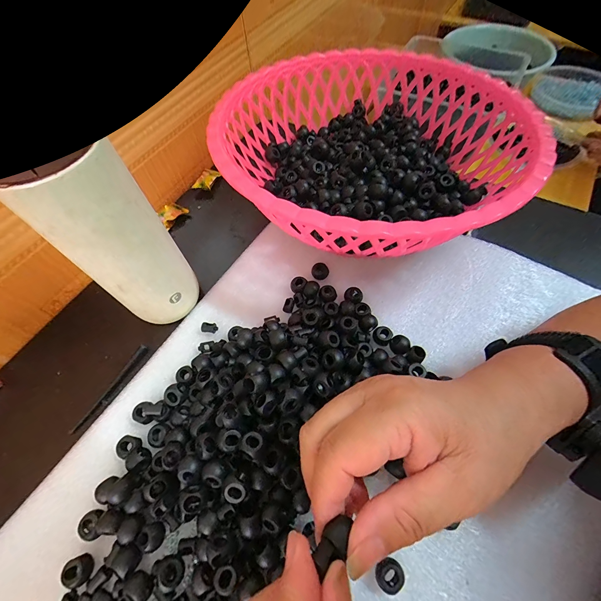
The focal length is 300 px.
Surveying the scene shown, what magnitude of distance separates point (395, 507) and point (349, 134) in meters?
0.384

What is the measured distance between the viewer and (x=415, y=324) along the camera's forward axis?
28.5 cm

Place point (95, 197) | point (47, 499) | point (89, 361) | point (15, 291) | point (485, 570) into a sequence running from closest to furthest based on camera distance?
1. point (95, 197)
2. point (485, 570)
3. point (47, 499)
4. point (15, 291)
5. point (89, 361)

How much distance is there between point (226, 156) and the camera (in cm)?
25.0

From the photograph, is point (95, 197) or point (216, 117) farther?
point (216, 117)

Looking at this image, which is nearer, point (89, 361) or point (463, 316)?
point (463, 316)

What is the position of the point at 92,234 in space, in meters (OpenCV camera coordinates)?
(-0.129, -0.041, 0.186)

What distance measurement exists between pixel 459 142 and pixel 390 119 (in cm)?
8.9

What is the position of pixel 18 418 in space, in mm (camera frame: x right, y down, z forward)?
(-286, 119, 303)

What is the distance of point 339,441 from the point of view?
0.135m

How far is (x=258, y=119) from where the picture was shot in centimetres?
35.3

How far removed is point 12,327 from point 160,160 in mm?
231

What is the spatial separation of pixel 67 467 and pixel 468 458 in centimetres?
28.6

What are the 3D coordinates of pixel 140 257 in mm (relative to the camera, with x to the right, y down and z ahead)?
(-119, -32, 221)

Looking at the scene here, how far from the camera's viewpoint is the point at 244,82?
0.325 meters

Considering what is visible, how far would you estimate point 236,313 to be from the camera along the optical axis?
11.73 inches

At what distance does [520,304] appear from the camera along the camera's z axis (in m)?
0.288

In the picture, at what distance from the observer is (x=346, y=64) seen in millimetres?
370

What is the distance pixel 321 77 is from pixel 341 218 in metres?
0.281

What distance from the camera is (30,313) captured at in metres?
0.296

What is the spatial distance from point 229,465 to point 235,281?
17.5 cm

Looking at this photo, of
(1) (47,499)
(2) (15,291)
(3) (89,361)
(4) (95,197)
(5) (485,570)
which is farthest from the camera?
(3) (89,361)
